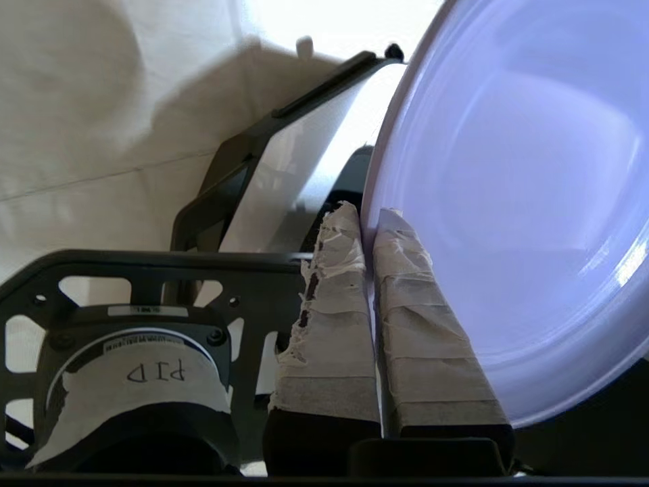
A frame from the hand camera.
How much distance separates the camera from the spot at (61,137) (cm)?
66.5
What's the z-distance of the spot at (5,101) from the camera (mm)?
620
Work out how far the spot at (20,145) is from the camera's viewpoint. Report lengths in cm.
65.7
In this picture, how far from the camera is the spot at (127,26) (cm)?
62.1
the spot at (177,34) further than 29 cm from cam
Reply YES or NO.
YES
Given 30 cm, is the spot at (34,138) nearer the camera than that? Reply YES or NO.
NO
